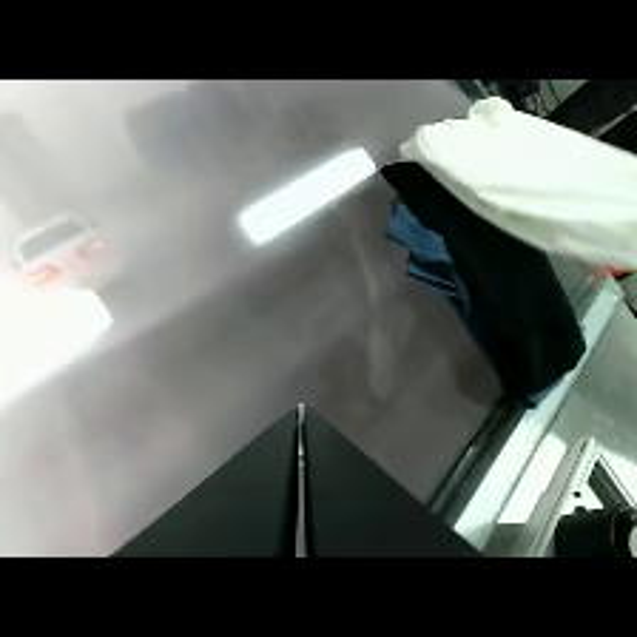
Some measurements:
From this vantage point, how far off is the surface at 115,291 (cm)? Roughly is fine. 56 centimeters.
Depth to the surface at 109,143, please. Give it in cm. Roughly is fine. 61 centimeters.
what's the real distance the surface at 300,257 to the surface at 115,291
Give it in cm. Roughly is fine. 21 centimeters.
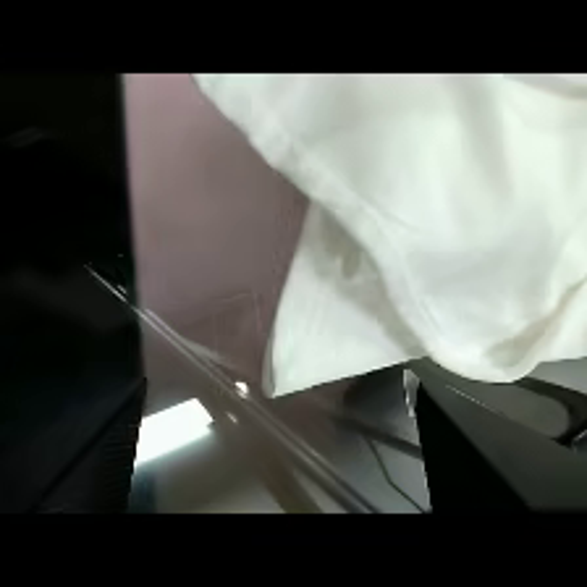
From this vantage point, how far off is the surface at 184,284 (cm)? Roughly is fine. 19 centimeters.
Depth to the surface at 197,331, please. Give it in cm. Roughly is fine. 20 centimeters.
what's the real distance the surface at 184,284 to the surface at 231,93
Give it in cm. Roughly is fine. 6 centimeters.
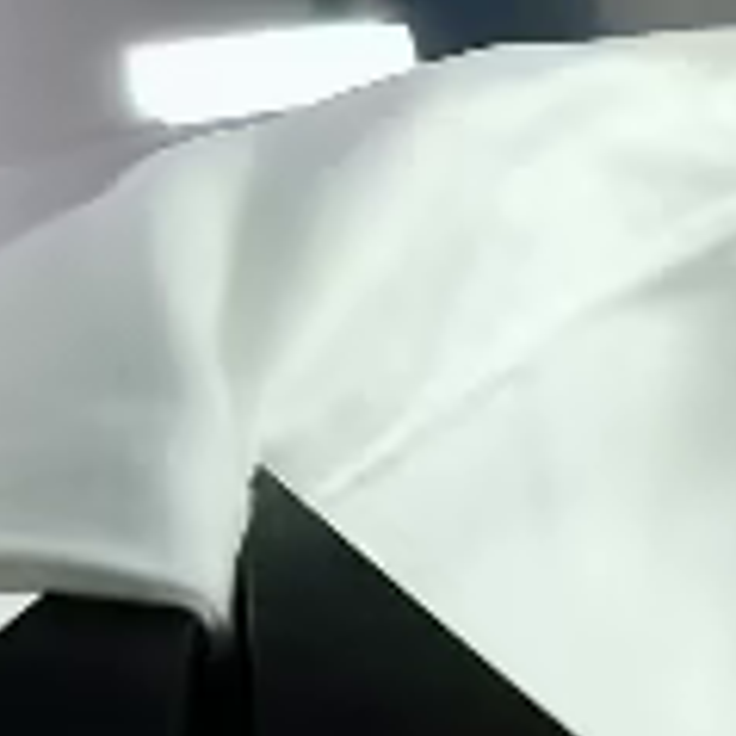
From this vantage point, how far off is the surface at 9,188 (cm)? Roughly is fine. 33 centimeters.
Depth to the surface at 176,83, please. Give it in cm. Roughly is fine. 38 centimeters.
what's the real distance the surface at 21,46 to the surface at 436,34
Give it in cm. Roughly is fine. 18 centimeters.
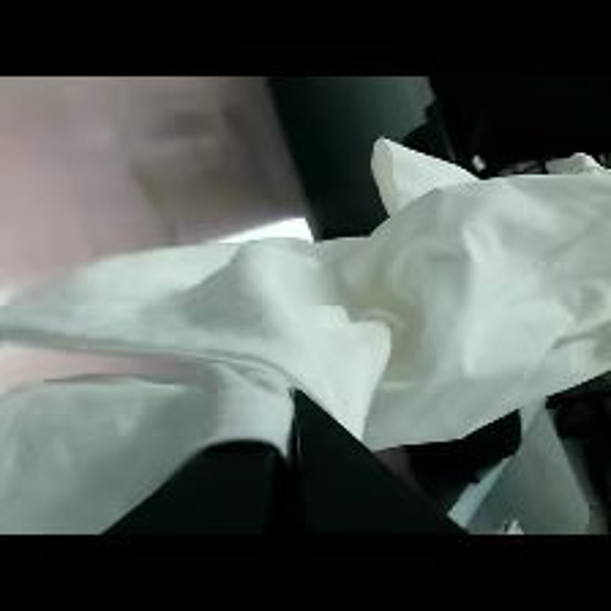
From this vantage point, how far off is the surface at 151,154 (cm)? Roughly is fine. 61 centimeters.
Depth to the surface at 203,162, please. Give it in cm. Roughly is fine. 66 centimeters.
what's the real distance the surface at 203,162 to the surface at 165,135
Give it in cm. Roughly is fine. 5 centimeters.
